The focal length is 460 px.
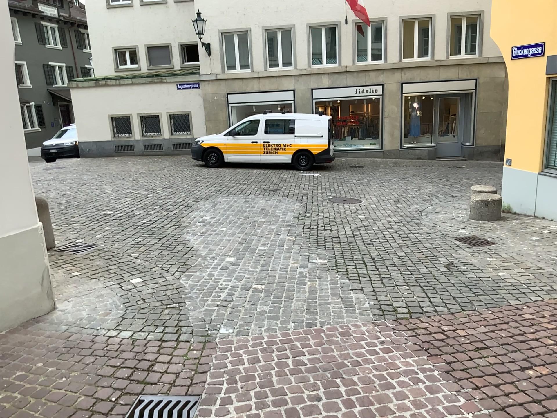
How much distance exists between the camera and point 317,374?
9.64 feet

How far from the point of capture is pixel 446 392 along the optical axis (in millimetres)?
2734

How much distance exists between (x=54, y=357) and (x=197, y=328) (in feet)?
3.35

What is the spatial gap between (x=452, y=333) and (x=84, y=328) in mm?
2825

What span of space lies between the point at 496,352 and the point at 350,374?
110 cm

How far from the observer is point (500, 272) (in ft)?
16.1

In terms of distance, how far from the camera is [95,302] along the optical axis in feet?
13.4

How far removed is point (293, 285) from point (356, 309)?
76cm

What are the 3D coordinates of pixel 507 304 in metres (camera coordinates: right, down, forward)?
(2.06, 0.84, 4.09)

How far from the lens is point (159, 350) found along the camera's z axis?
3.28 meters

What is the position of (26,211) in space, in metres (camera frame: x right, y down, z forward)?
(-1.97, 0.02, 3.69)

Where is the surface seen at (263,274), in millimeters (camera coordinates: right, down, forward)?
(-109, 678, 4824)

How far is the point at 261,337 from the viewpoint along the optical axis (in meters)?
3.50

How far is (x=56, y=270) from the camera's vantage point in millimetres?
4848

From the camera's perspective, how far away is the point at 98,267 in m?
4.93

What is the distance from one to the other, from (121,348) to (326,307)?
5.66ft

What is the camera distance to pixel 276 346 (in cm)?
335
